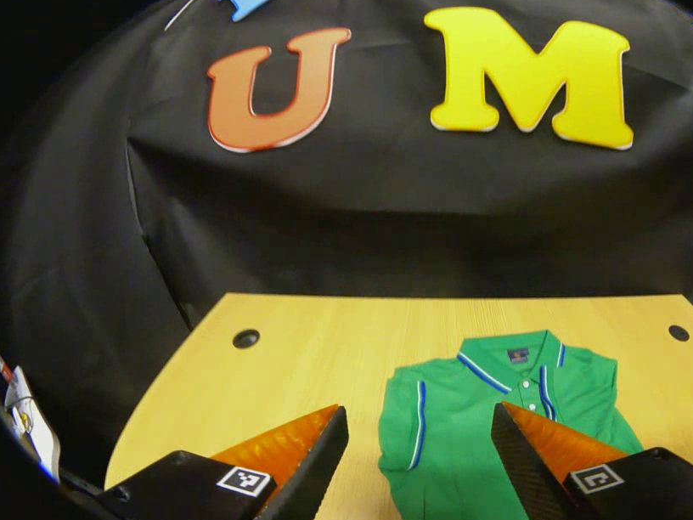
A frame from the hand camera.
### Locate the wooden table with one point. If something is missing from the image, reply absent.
<284, 361>

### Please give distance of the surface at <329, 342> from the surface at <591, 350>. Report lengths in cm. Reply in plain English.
I'd say 40.4 centimetres.

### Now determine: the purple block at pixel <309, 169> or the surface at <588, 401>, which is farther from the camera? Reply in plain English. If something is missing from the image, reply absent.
absent

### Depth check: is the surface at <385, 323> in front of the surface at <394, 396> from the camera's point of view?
Nope

